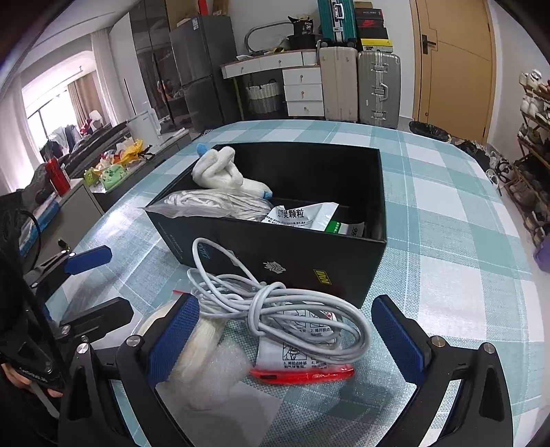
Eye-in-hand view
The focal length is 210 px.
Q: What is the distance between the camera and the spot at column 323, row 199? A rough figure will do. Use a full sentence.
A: The camera's distance to the spot at column 323, row 199 comes out to 23 cm.
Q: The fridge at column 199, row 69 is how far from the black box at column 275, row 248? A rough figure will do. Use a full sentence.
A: The Euclidean distance from the black box at column 275, row 248 to the fridge at column 199, row 69 measures 246 cm.
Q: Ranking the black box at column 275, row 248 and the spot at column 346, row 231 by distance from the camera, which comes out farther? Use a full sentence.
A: Given the black box at column 275, row 248 and the spot at column 346, row 231, the farther one from the lens is the spot at column 346, row 231.
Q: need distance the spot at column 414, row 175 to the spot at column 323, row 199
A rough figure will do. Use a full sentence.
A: The distance separating the spot at column 414, row 175 and the spot at column 323, row 199 is roughly 17 cm.
